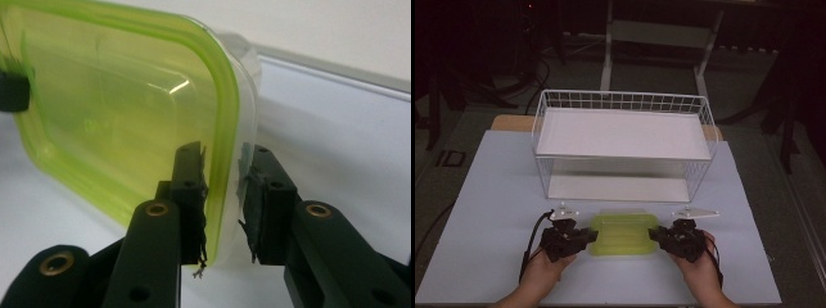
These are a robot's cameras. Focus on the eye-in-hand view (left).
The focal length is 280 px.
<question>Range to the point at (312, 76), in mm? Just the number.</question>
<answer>194</answer>
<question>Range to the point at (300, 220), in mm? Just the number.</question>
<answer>70</answer>
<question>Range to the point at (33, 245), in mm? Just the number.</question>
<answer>181</answer>
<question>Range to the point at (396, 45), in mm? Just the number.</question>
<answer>173</answer>
